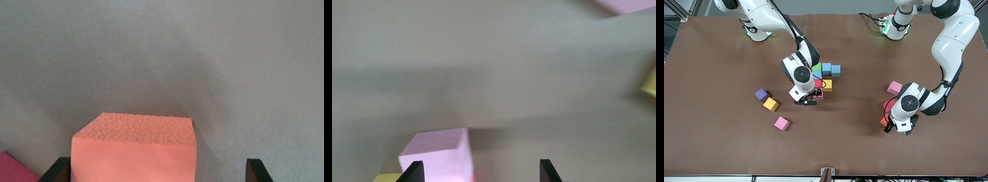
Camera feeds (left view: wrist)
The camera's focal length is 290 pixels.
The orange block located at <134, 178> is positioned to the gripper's left.
